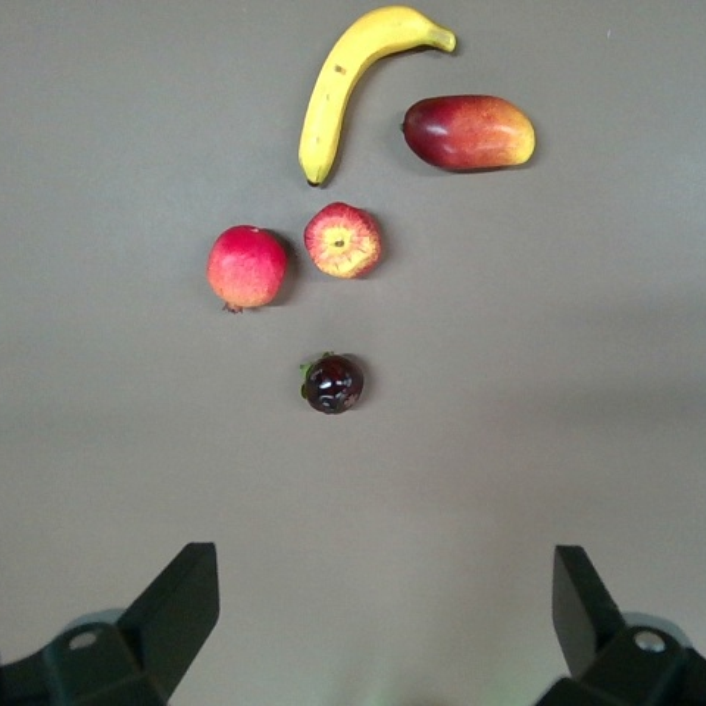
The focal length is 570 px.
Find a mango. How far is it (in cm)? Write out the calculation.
Position in the image: (468, 131)
Opposite edges: (403, 133), (534, 133)
Span in the image = 534 − 403 = 131 px
True span ≈ 12.0 cm
Depth = focal length × true span / span in the image = 570 × 12.0 / 131 = 52.2 cm
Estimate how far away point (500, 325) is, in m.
0.593
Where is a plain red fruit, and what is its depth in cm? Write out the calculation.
Position in the image: (249, 268)
Opposite edges: (239, 309), (255, 227)
Span in the image = √((255 − 239)² + (309 − 227)²) = 84 px
True span ≈ 8.1 cm
Depth = focal length × true span / span in the image = 570 × 8.1 / 84 = 55.0 cm
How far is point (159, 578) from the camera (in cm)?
13.0
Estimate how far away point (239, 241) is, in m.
0.535
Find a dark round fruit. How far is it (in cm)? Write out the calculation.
Position in the image: (333, 383)
Opposite edges: (326, 414), (339, 355)
Span in the image = √((339 − 326)² + (414 − 355)²) = 60 px
True span ≈ 6.1 cm
Depth = focal length × true span / span in the image = 570 × 6.1 / 60 = 58.0 cm
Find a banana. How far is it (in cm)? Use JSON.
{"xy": [350, 83], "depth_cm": 52.6}
